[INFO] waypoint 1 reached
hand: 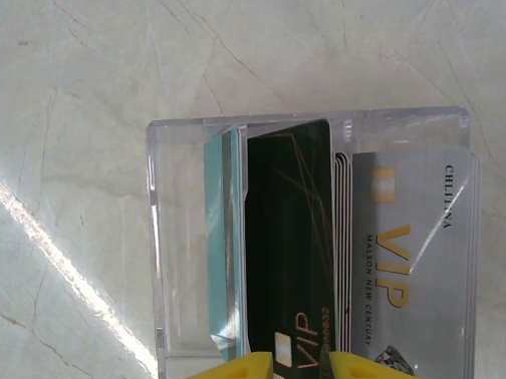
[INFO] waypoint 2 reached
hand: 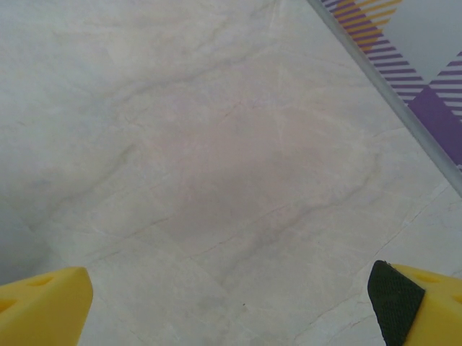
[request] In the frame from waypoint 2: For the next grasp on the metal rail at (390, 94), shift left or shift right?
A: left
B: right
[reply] B
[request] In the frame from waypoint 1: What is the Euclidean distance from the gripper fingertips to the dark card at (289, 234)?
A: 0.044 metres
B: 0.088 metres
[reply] A
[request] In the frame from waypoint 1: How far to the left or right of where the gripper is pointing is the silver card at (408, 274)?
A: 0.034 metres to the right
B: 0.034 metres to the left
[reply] A
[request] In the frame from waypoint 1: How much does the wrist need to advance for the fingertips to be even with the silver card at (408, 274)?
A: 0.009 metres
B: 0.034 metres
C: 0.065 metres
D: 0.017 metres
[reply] B
